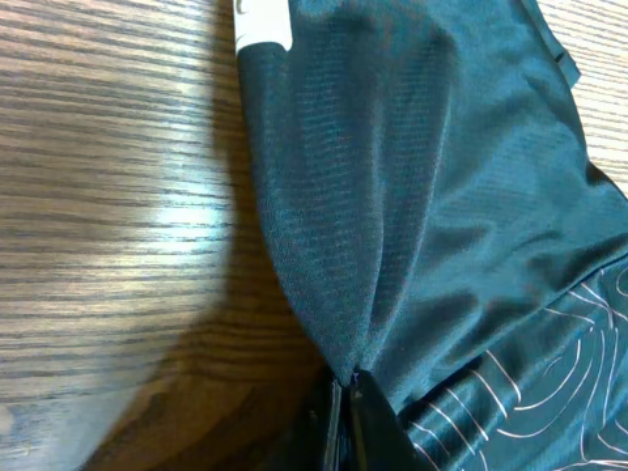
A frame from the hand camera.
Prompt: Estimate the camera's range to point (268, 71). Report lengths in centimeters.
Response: 12.3

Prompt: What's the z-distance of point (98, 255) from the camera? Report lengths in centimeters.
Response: 12.5

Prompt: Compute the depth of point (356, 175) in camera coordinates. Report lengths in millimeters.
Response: 130

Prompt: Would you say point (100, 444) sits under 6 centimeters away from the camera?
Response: no

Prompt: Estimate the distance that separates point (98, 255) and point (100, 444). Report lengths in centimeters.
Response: 5.7

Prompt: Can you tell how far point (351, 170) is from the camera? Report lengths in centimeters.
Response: 13.0

